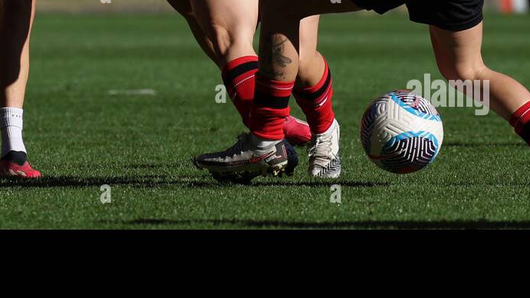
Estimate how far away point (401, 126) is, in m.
5.90
